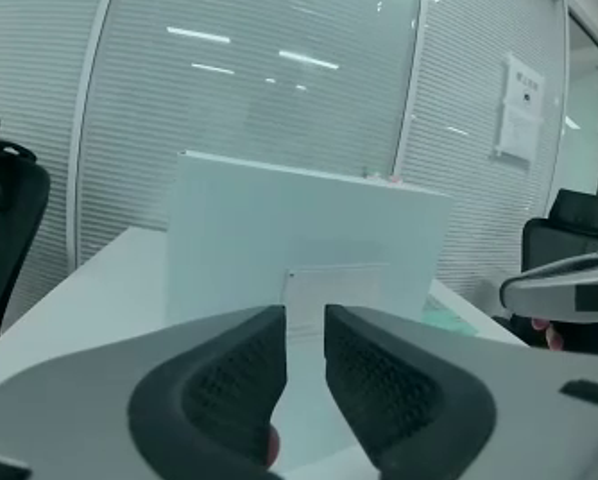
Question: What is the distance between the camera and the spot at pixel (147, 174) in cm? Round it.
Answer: 81

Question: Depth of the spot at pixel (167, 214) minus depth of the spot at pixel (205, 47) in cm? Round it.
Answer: 18

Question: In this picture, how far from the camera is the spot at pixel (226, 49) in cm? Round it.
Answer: 71

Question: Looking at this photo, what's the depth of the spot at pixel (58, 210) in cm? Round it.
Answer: 77

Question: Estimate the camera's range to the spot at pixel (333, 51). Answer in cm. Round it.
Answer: 77

